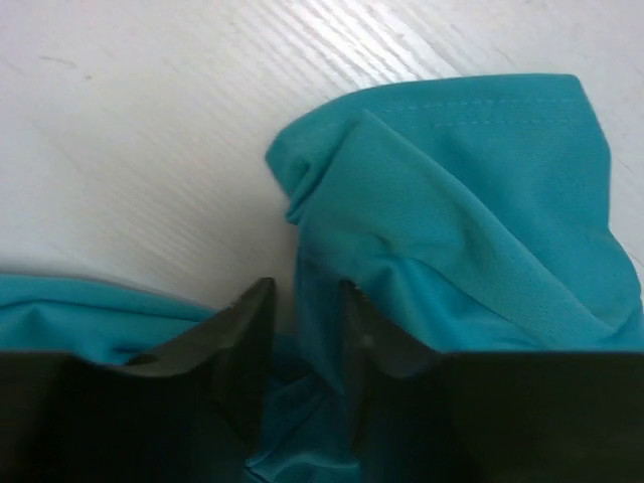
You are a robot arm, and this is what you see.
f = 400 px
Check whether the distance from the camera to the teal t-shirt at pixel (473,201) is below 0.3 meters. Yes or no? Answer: Yes.
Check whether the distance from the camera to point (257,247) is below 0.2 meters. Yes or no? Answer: Yes.
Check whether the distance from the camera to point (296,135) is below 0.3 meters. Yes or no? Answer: Yes.
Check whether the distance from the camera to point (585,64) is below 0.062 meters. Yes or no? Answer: No.
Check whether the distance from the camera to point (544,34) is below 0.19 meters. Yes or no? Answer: Yes.
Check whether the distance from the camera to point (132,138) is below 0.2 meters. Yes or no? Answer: Yes.
